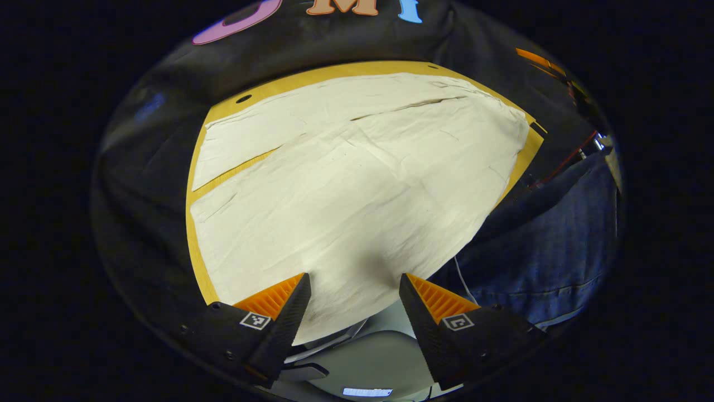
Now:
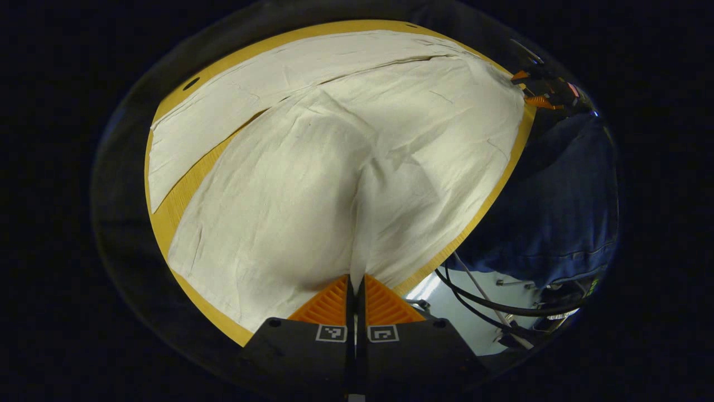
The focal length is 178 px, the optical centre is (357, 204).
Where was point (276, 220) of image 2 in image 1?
[303, 212]
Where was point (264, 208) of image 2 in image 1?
[296, 202]
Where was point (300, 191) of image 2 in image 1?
[328, 193]
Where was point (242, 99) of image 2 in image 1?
[292, 123]
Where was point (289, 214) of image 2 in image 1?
[315, 209]
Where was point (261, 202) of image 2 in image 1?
[295, 197]
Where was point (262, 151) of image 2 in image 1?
[304, 162]
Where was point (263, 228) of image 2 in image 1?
[291, 217]
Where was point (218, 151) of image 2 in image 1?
[266, 157]
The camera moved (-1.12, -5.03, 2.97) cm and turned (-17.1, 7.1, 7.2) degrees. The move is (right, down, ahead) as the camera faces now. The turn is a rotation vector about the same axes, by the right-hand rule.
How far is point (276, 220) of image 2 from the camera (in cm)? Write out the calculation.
Same point in image 1: (303, 212)
Lens distortion: small
With the camera's turn undone = (303, 212) rotated by (17.1, -7.1, -7.2) degrees = (274, 166)
Disparity in y = 166 - 220 = -54 px
Pixels from centre = 166 - 204 = -38 px
Depth = (focal length · move down - pixels from centre · move ahead) / disparity = (178 · (-5.03) - (-38) · 2.97) / (-54) = (-895.34 - (-112.86)) / (-54) = -782.48 / (-54) = 14.5 cm
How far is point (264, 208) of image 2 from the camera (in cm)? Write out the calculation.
Same point in image 1: (296, 202)
Lens distortion: too large to triangulate
Depth ≈ 14.1 cm
